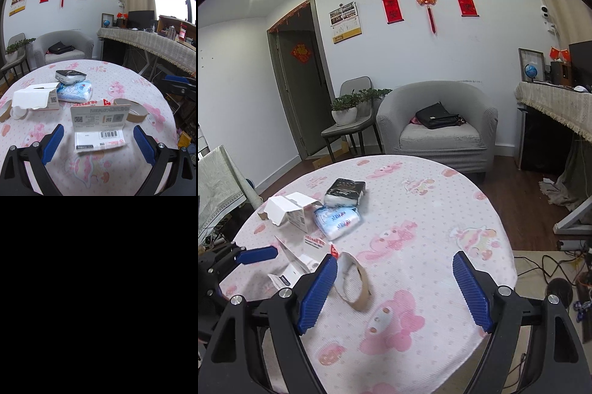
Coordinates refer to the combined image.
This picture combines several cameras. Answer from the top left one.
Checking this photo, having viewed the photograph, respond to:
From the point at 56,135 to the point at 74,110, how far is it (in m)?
0.036

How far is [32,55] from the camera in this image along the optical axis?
3.771 feet

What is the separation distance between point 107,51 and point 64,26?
857 millimetres

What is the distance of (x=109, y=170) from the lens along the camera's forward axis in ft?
0.304

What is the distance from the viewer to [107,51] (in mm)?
1381

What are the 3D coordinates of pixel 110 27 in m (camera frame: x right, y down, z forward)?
(0.182, -1.062, 1.091)

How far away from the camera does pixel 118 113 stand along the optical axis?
116 mm

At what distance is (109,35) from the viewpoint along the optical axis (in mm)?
1128

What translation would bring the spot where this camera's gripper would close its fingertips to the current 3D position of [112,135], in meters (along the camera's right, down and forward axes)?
(0.022, 0.019, 0.001)

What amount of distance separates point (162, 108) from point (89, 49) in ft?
3.394

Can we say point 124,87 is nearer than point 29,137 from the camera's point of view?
No

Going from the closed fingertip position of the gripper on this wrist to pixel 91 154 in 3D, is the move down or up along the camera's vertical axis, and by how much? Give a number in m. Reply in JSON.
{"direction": "down", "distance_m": 0.039}

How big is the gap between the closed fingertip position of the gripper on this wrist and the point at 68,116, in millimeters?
58

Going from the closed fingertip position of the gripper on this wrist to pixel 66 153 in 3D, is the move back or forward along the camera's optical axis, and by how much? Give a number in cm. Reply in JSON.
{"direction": "back", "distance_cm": 2.3}

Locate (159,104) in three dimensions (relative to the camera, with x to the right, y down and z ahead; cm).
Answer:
(14.7, 1.4, 18.8)

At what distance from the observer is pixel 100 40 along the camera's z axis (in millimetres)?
1307

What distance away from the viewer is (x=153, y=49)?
0.604 m

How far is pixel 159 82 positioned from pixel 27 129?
22.9 cm

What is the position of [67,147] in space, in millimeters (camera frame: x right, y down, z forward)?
(-44, 70, 114)

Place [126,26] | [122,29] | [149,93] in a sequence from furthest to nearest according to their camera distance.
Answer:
1. [126,26]
2. [122,29]
3. [149,93]

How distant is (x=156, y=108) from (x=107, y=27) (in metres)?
1.670

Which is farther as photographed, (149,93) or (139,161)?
(149,93)

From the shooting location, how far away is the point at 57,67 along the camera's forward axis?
0.315m

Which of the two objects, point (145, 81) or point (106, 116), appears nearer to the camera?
point (106, 116)

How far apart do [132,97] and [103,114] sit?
115 mm

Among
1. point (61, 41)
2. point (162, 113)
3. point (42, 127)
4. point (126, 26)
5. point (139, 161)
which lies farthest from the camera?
point (126, 26)

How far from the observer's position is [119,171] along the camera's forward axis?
0.091m
